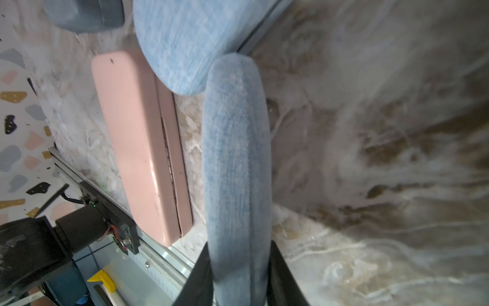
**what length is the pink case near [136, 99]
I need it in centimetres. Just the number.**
14.9

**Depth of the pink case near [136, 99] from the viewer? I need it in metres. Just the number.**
0.115

